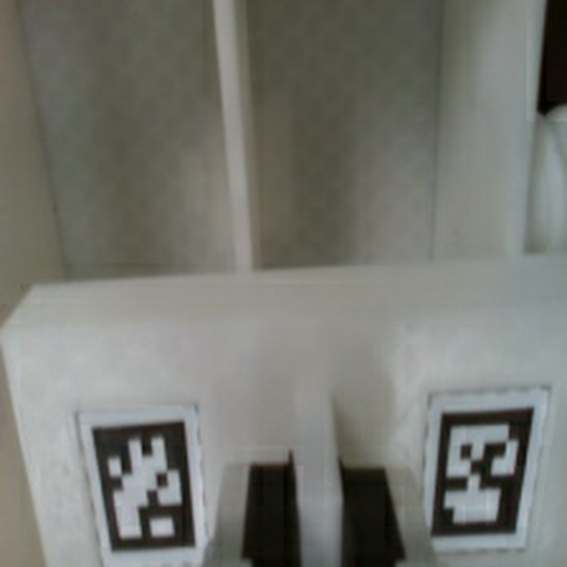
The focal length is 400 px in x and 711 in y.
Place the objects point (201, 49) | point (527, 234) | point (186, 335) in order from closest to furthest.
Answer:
point (186, 335) → point (527, 234) → point (201, 49)

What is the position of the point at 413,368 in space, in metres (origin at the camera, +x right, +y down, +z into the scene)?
(0.023, 0.009, 0.074)

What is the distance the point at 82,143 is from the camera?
125mm

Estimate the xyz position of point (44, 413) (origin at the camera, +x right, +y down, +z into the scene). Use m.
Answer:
(-0.045, 0.014, 0.074)

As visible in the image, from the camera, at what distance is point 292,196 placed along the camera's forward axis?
13.1 centimetres

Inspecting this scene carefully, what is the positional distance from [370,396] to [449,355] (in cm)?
1.5

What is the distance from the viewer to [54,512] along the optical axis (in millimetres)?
78

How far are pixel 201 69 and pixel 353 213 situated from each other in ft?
0.179

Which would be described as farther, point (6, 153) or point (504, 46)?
point (6, 153)

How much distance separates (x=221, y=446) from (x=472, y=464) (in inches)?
1.91

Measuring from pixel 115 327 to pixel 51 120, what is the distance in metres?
0.074

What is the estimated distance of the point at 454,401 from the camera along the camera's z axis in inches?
2.95

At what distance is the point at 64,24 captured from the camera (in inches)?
4.60

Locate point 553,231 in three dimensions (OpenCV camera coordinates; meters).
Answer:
(0.062, -0.006, 0.094)

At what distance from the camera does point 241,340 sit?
0.072 metres

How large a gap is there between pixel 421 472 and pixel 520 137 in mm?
45

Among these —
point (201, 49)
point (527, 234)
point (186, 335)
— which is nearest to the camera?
point (186, 335)

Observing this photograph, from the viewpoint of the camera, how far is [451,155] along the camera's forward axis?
11.7cm

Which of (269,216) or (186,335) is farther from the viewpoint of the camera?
(269,216)

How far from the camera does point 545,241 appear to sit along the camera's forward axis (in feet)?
0.311

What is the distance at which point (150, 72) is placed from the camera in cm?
12.1

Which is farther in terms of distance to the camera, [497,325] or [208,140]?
[208,140]

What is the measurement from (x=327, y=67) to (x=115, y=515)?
0.292 feet
